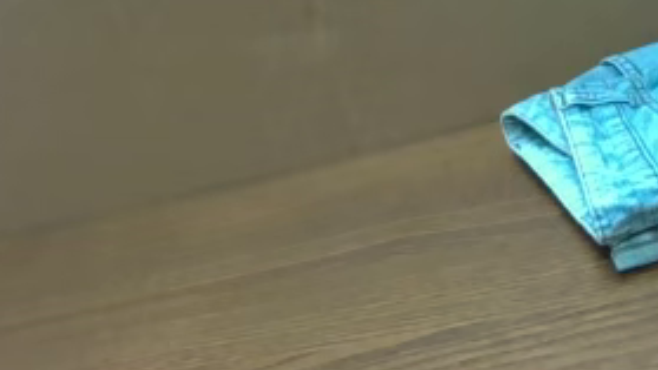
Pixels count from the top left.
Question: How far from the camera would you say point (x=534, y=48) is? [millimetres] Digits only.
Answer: 587

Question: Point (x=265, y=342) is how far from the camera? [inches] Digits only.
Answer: 18.0

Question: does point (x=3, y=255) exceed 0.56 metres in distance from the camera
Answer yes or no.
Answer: Yes.

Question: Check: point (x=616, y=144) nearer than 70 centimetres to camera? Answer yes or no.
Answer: Yes.

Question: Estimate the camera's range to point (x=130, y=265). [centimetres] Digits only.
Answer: 60.9

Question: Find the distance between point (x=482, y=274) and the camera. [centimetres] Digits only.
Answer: 44.5

